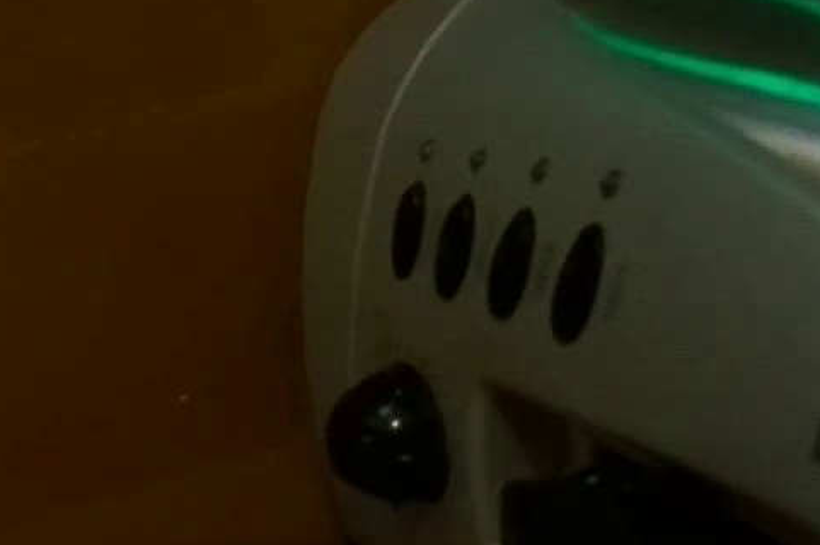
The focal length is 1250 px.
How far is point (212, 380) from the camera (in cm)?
28.2
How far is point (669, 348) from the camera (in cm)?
16.5
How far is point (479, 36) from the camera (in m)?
0.215
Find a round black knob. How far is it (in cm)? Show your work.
Position in the image: (382, 421)
Opposite edges: (365, 378), (406, 502)
Apparent span = sqrt((406 - 365)**2 + (502 - 378)**2) = 131 px
Actual span ~ 2.3 cm
Depth = focal length * actual span / apparent span = 1250 * 2.3 / 131 = 21.9 cm
